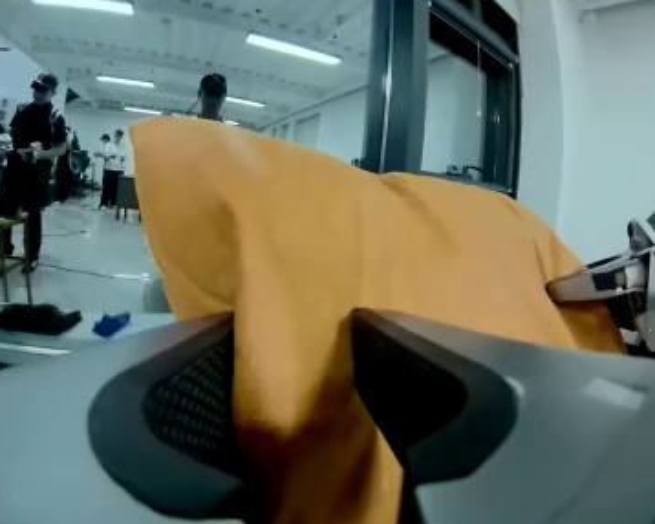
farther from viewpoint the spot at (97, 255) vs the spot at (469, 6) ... the spot at (97, 255)
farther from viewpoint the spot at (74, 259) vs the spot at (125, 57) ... the spot at (125, 57)
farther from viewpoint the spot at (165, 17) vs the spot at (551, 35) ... the spot at (165, 17)
